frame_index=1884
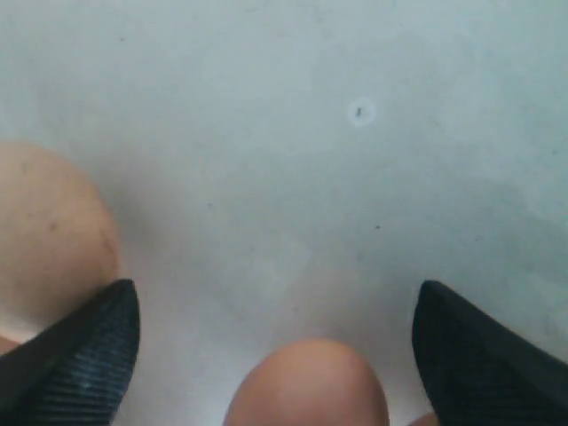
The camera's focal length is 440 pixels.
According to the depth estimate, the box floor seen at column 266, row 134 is 12.9 cm from the camera.
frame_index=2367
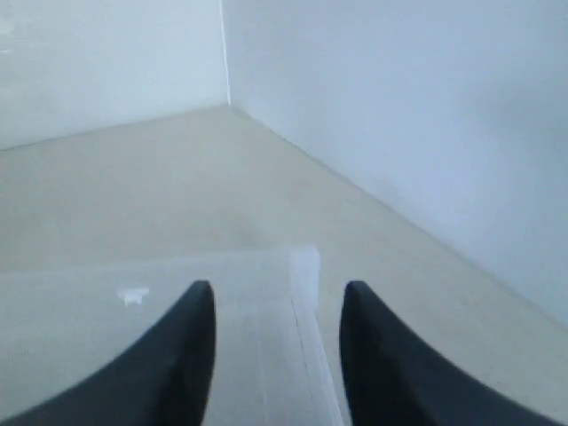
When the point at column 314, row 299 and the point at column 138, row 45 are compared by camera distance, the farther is the point at column 138, row 45.
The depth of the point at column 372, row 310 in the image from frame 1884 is 13.4 cm.
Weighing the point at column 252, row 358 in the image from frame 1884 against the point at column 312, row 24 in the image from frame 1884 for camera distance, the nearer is the point at column 312, row 24 in the image from frame 1884.
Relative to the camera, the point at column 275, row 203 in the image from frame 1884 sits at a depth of 13.4 cm.
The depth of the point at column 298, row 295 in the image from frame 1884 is 13.9 cm.
